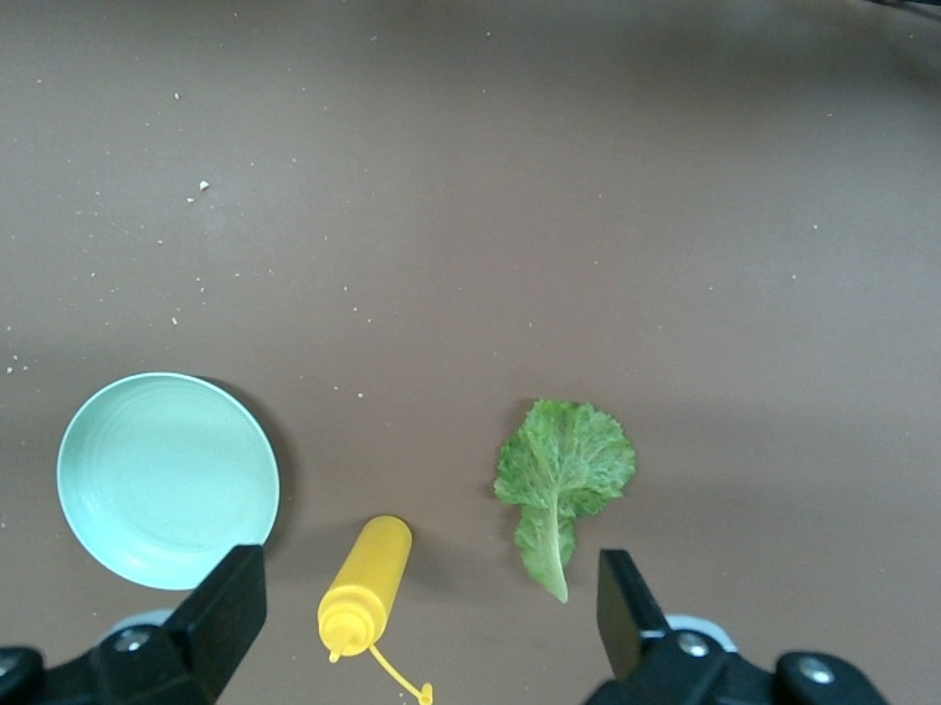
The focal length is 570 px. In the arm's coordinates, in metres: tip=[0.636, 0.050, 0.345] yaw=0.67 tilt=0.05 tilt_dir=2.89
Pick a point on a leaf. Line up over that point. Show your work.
Leaf: pixel (566, 463)
Spot straight below the gripper: (469, 391)
Error right in the image ≈ 0.084 m
Error up in the image ≈ -0.061 m
Image right, in the arm's axes = (cos(yaw), sin(yaw)) = (cos(0.67), sin(0.67)) = (0.784, 0.621)
Image up, in the arm's axes = (-sin(yaw), cos(yaw)) = (-0.621, 0.784)
Move = error right × image right + error up × image up = 0.084 × (0.784, 0.621) + (-0.061) × (-0.621, 0.784) = (0.104, 0.004) m
Target = tip + move = (0.636, 0.050) + (0.104, 0.004) = (0.740, 0.054) m
Distance to move = √(0.104² + 0.004²) = 0.104 m
Lined up before the move (within 0.02 m)? 0.104 ≥ 0.02, so no
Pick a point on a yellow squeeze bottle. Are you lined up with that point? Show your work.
Yellow squeeze bottle: pixel (355, 610)
Spot straight below the gripper: (469, 391)
Error right in the image ≈ -0.073 m
Error up in the image ≈ -0.123 m
Image right, in the arm's axes = (cos(yaw), sin(yaw)) = (cos(0.67), sin(0.67)) = (0.784, 0.621)
Image up, in the arm's axes = (-sin(yaw), cos(yaw)) = (-0.621, 0.784)
Move = error right × image right + error up × image up = -0.073 × (0.784, 0.621) + (-0.123) × (-0.621, 0.784) = (0.019, -0.142) m
Target = tip + move = (0.636, 0.050) + (0.019, -0.142) = (0.655, -0.092) m
Distance to move = √(0.019² + (-0.142)²) = 0.143 m
Lined up (within 0.02 m)? 0.143 ≥ 0.02, so no
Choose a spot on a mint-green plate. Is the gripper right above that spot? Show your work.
Mint-green plate: pixel (168, 469)
Spot straight below the gripper: (469, 391)
Error right in the image ≈ -0.277 m
Error up in the image ≈ -0.070 m
Image right, in the arm's axes = (cos(yaw), sin(yaw)) = (cos(0.67), sin(0.67)) = (0.784, 0.621)
Image up, in the arm's axes = (-sin(yaw), cos(yaw)) = (-0.621, 0.784)
Move = error right × image right + error up × image up = -0.277 × (0.784, 0.621) + (-0.070) × (-0.621, 0.784) = (-0.174, -0.227) m
Target = tip + move = (0.636, 0.050) + (-0.174, -0.227) = (0.462, -0.177) m
Distance to move = √((-0.174)² + (-0.227)²) = 0.286 m
Lined up (within 0.02 m)? 0.286 ≥ 0.02, so no
